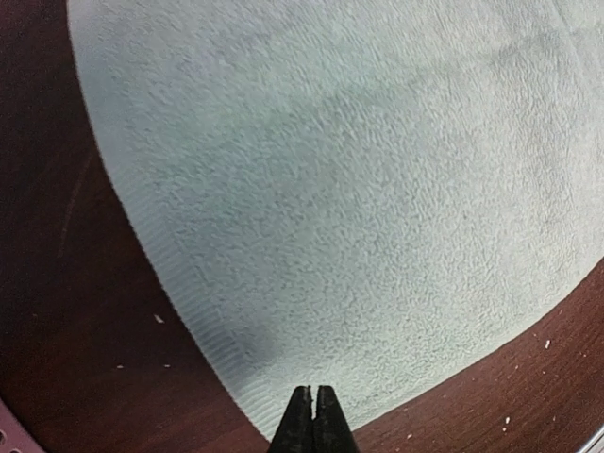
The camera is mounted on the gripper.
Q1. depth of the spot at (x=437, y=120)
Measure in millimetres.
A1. 118 mm

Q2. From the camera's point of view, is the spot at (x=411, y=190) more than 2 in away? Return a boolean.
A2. true

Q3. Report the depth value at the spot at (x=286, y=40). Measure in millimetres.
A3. 110 mm

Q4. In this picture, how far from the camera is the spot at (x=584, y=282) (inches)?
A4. 5.4 in

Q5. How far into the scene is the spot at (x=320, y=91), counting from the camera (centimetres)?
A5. 11.3 cm

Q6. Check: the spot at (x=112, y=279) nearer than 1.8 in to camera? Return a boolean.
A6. false

